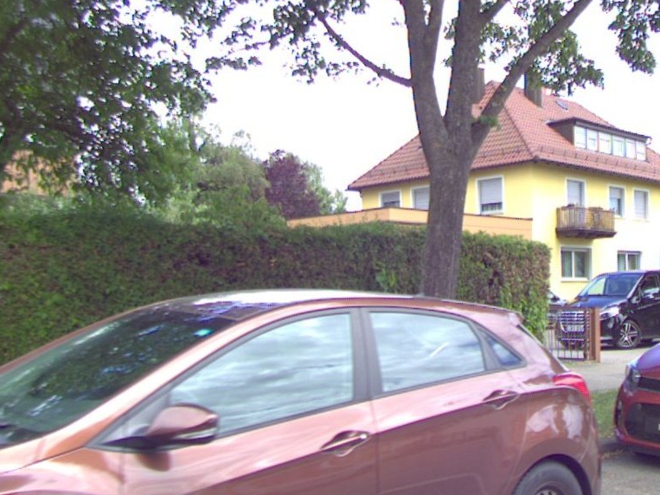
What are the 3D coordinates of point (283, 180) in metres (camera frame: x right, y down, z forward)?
(-2.29, -3.26, 44.27)

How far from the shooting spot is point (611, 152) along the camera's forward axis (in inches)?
1567

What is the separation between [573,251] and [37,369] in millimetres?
34601

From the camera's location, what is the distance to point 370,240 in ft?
38.7

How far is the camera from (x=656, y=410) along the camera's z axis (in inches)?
268

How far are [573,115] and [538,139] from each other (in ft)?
25.4

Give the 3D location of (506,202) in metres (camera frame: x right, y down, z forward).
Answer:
(7.41, -1.82, 35.57)

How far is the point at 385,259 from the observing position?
1179 cm

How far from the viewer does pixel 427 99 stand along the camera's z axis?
8122 mm

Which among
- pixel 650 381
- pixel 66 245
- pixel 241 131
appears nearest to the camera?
pixel 650 381

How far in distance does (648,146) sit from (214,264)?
39.1 metres

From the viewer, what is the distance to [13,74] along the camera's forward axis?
38.4 feet

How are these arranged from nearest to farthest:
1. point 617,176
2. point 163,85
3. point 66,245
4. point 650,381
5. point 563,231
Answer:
point 650,381 → point 66,245 → point 163,85 → point 563,231 → point 617,176

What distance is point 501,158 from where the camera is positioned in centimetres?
3557

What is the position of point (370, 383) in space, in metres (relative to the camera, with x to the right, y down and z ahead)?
(0.21, 0.67, 4.36)

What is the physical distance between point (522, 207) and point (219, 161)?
1560 cm

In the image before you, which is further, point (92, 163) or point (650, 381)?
point (92, 163)

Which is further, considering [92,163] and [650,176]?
[650,176]

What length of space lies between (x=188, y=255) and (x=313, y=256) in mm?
1653

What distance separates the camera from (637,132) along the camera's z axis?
4153cm

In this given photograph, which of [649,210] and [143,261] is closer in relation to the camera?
[143,261]

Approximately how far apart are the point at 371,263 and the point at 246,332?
824 centimetres

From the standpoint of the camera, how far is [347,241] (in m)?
11.5
